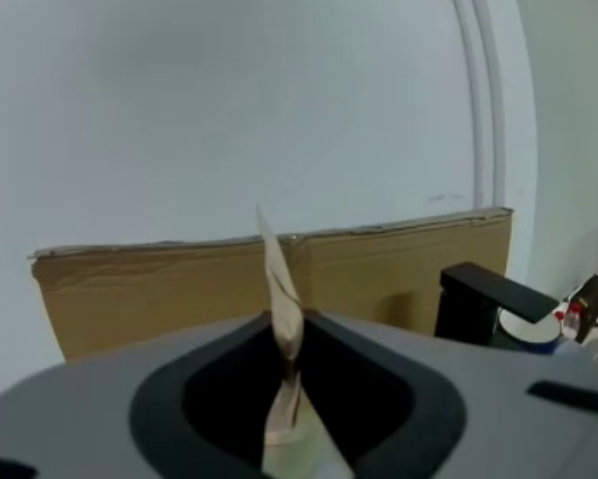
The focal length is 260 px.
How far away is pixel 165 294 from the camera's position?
0.853 ft

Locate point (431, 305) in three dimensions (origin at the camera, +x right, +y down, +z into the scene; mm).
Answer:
(168, 88, 319)

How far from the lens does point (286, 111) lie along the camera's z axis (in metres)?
0.254

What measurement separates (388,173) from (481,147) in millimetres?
157

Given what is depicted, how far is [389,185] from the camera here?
0.304 metres

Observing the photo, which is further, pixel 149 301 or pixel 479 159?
pixel 479 159

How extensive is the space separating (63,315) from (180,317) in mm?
153

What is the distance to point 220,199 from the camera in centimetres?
26.8

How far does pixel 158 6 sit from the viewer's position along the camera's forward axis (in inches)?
7.38

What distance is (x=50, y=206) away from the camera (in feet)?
0.745

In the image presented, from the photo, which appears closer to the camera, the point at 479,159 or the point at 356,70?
the point at 356,70

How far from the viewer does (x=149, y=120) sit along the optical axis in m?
0.226

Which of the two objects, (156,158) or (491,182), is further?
(491,182)

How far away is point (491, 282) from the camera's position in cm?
20.7

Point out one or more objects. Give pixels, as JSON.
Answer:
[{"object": "slim tan wooden toothbrush", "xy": [282, 308]}]

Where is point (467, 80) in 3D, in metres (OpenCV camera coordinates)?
(0.241, -0.211, 0.285)

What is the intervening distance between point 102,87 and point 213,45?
0.130 metres

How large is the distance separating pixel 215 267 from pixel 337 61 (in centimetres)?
26.4
